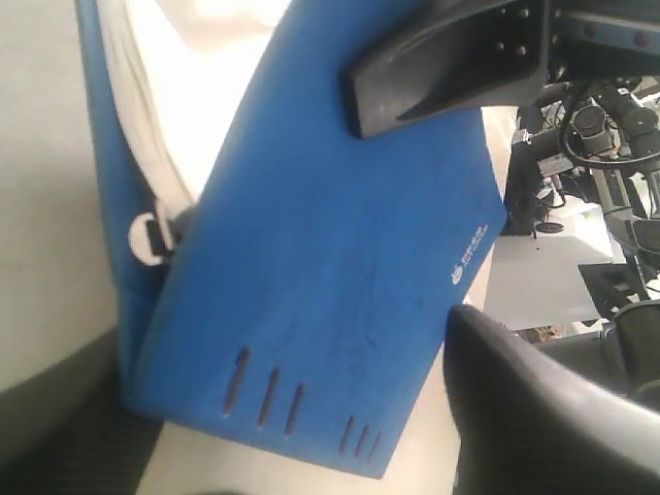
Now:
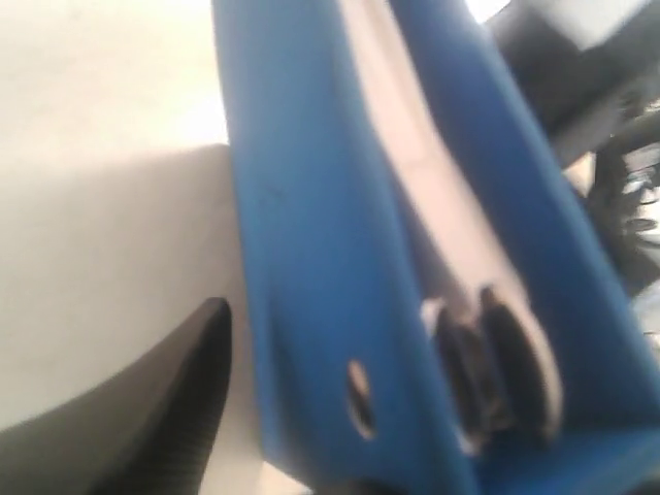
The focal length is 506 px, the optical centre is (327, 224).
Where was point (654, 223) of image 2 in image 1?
[561, 227]
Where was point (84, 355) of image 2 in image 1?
[46, 275]
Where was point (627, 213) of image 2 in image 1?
[538, 218]
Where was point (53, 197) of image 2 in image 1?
[17, 135]
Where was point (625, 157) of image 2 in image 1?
[540, 163]
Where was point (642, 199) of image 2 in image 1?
[553, 203]
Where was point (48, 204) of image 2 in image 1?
[14, 141]
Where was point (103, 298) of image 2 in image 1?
[63, 228]
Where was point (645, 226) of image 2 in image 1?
[554, 229]
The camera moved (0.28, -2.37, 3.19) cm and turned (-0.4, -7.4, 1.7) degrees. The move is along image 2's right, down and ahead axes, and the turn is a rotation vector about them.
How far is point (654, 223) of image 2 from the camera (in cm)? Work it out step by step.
Match in image 1: (561, 227)
Lens distortion: small
With the camera's turn undone = (561, 227) rotated by (0.4, 7.4, -1.7) degrees = (646, 215)
Disparity in x = 646 - 654 = -8 px, too small to triangulate
Estimated depth ≈ 128.3 cm
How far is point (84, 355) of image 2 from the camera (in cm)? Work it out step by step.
Match in image 1: (46, 275)
Lens distortion: small
With the camera's turn undone = (46, 275) rotated by (0.4, 7.4, -1.7) degrees = (128, 275)
Disparity in y = 275 - 355 = -80 px
Pixels from centre = 275 - 224 = 51 px
Depth = (focal length * move down - pixels from centre * move ahead) / disparity = (506 * (-2.37) - 51 * 3.19) / (-80) = (-1199.22 - 162.69) / (-80) = -1361.91 / (-80) = 17.0 cm
